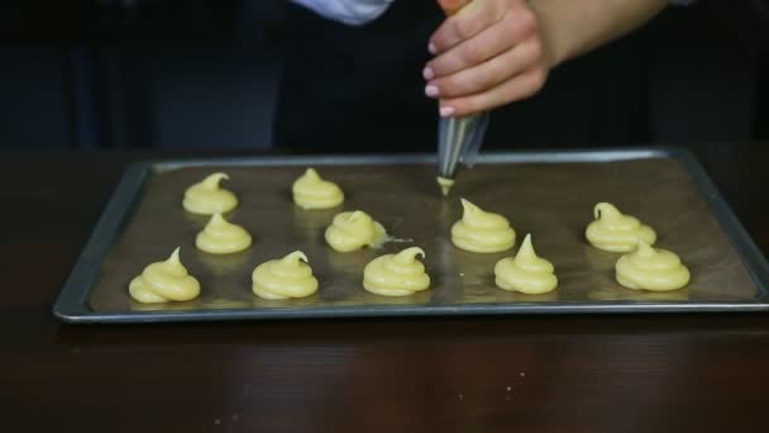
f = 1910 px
How long is the yellow pastry dough at [652, 270] in reality?
a. 1.8 inches
b. 0.3 inches
c. 0.5 inches
d. 1.0 inches
a.
In this picture, how far from the camera is the yellow pastry dough at [652, 270]?
a. 45.5 inches
b. 26.1 inches
c. 15.0 inches
a.
